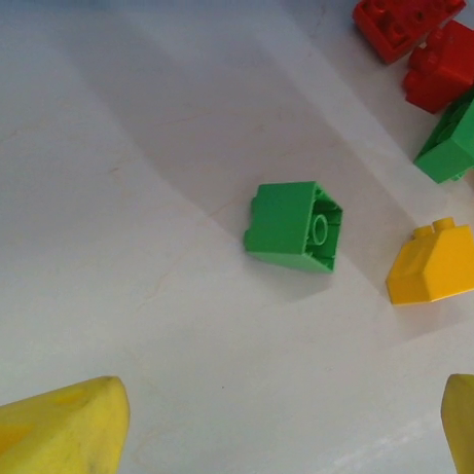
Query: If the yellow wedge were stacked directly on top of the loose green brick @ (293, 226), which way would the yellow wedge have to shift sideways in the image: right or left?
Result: left
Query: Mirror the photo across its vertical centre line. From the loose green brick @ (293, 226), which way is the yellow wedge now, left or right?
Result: left
